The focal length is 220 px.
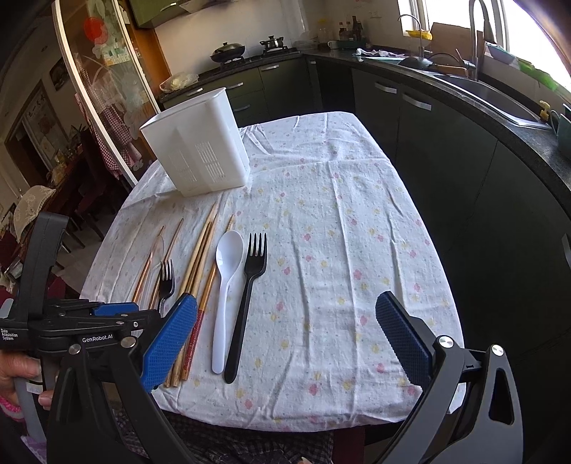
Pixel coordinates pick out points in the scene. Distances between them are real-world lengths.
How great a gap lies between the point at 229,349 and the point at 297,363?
0.07 metres

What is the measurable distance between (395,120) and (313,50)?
149.9cm

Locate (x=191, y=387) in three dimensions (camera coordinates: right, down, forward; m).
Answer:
(-0.095, 0.155, 0.171)

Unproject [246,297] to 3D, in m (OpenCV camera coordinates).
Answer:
(-0.039, 0.064, 0.222)

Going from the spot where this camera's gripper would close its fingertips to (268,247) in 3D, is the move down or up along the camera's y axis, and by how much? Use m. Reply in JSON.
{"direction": "up", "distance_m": 0.023}

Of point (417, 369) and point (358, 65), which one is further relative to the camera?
point (358, 65)

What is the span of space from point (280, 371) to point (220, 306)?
0.316ft

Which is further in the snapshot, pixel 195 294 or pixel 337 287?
pixel 195 294

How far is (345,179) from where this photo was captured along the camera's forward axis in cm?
31.5

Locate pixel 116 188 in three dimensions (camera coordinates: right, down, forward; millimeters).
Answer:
(-1462, -415, 1478)

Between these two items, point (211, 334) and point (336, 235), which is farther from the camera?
point (336, 235)

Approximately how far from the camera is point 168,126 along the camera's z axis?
0.853 ft

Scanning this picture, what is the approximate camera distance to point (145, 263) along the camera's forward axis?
0.957ft

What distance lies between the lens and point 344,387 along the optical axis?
0.497 feet

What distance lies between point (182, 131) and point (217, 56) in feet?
6.09

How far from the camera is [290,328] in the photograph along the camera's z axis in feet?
0.65

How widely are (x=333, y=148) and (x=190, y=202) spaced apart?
27.5 cm

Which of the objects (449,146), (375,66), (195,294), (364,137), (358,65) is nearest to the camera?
(195,294)

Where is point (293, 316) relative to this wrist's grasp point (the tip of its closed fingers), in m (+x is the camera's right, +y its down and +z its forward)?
(0.009, 0.042, 0.076)

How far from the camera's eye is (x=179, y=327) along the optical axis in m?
0.09

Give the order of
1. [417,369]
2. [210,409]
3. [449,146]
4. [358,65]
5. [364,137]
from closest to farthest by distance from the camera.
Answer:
[417,369] → [210,409] → [364,137] → [449,146] → [358,65]

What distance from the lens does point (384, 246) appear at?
23.0 centimetres

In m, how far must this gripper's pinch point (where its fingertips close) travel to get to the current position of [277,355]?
0.09

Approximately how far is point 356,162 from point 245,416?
14.53 inches

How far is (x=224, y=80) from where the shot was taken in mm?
1440

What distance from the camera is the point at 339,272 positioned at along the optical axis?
0.23 metres

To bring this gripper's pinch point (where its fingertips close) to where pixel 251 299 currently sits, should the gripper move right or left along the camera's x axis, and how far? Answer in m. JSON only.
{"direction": "left", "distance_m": 0.036}
